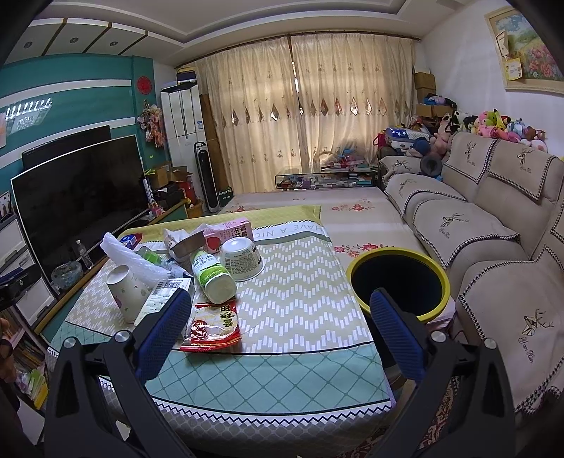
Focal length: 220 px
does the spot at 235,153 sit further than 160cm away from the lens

yes

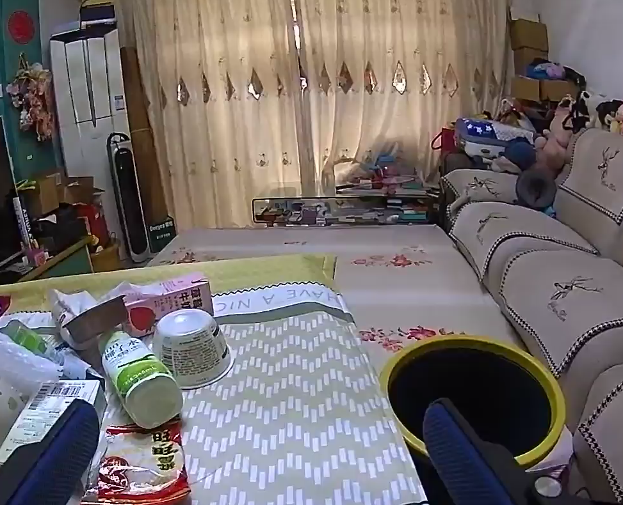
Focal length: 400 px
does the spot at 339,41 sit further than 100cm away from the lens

yes

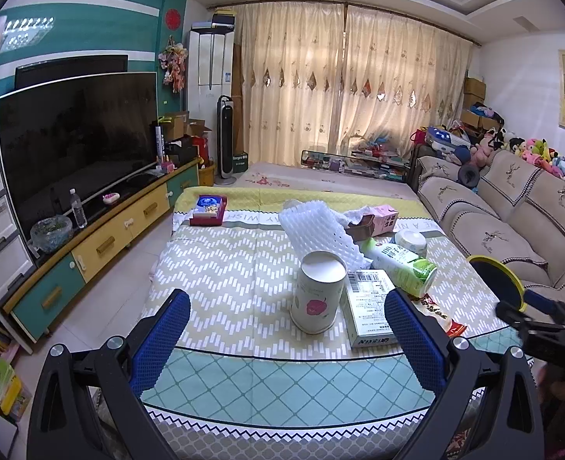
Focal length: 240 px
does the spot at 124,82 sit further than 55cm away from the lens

yes

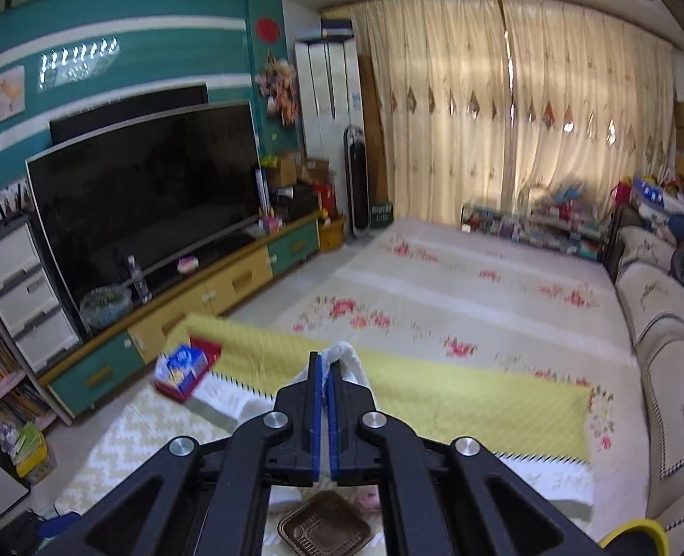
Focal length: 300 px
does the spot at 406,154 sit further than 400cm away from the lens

no

